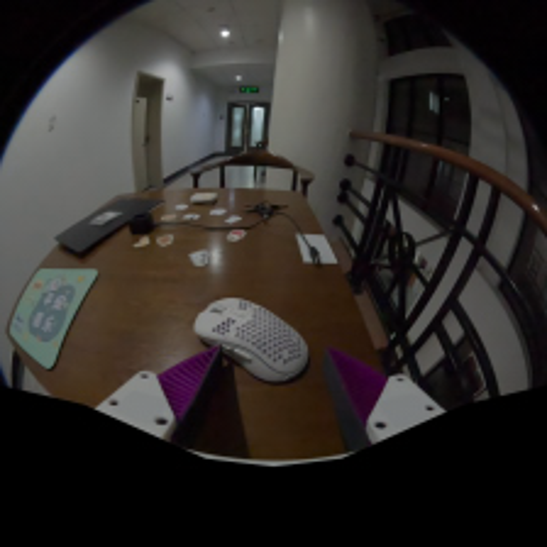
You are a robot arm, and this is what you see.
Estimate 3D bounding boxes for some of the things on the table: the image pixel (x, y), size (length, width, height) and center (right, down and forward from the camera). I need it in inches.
white computer mouse: [245, 330], [4.3, 2.1, 1.5], [-0.8, 2.6, 7.9] in

